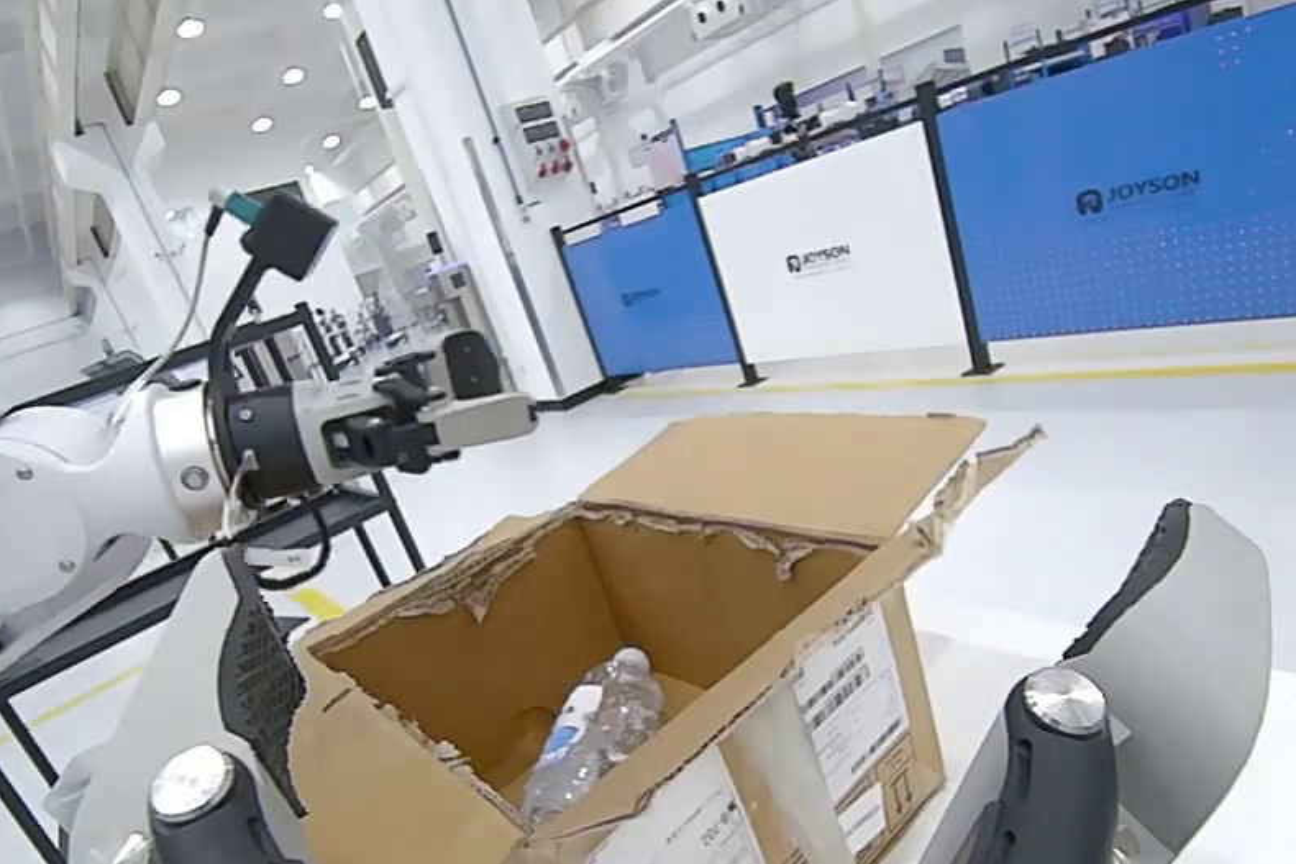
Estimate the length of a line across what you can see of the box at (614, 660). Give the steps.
Physical span ≈ 37.6 cm
Edge pixels: (365, 604), (933, 733)
Apparent span = sqrt((933 - 365)^2 + (733 - 604)^2) = 582 px
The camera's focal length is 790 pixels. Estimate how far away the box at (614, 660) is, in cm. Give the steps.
Depth = focal length * physical span / apparent span = 790 * 37.6 / 582 = 51.0 cm
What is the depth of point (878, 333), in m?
3.600
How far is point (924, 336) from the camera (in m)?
3.434
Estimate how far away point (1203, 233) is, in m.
2.488
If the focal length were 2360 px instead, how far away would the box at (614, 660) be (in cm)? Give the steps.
Depth = focal length * physical span / apparent span = 2360 * 37.6 / 582 = 152.5 cm
